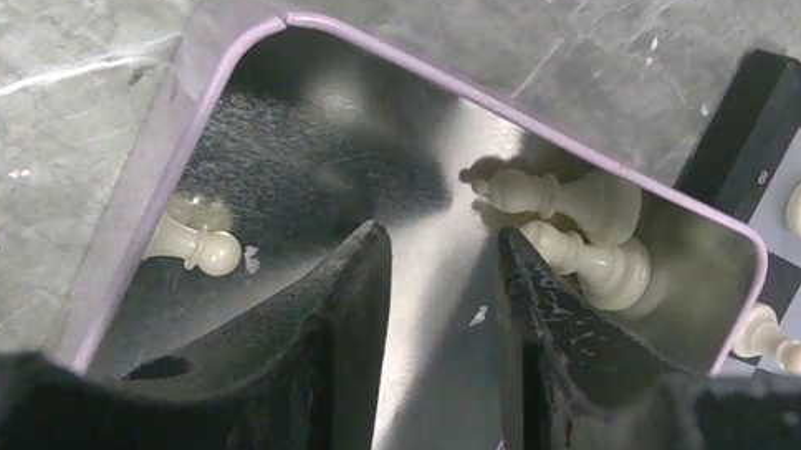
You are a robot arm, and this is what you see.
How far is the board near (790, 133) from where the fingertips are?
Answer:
3.9 inches
